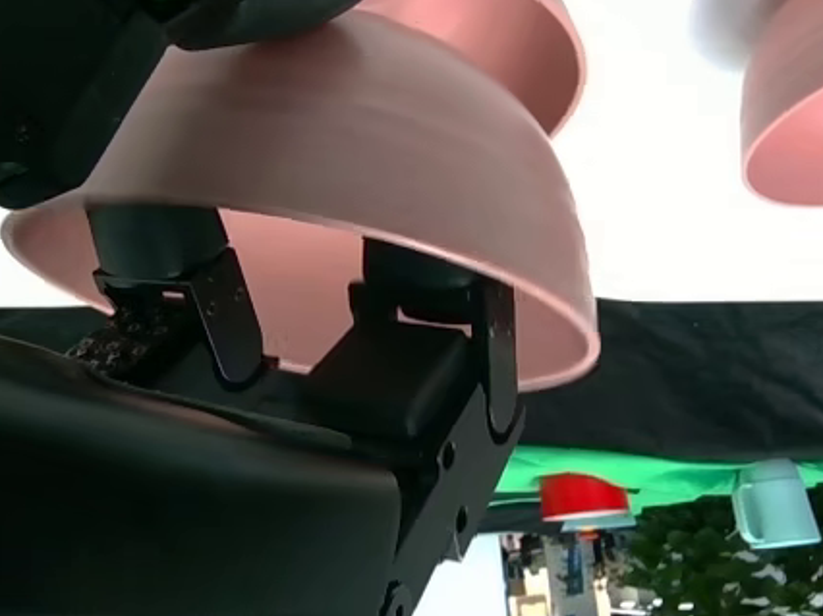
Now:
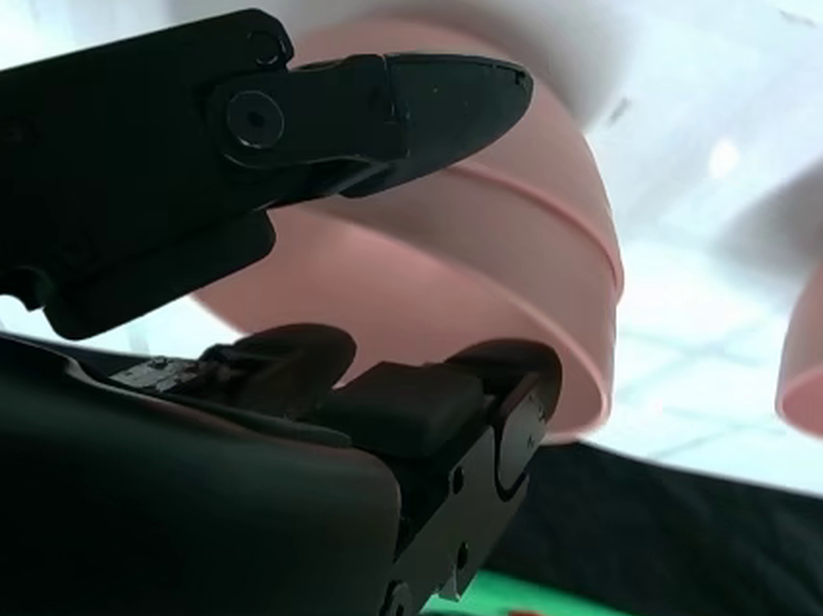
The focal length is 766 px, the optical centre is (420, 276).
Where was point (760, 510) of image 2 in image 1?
[750, 336]
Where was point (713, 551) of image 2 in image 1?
[715, 382]
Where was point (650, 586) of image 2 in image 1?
[662, 426]
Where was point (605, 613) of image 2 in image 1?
[627, 459]
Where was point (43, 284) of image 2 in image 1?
on the gripper
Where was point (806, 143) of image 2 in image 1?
out of view
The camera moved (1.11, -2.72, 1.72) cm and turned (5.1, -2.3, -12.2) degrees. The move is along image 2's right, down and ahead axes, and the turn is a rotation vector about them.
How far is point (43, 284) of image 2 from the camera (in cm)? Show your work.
Same point in image 1: it moves with the camera, so can't triangulate
Depth ~ 8.1 cm
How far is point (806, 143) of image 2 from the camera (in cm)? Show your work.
Same point in image 1: out of view, so can't triangulate
Depth ~ 22.2 cm
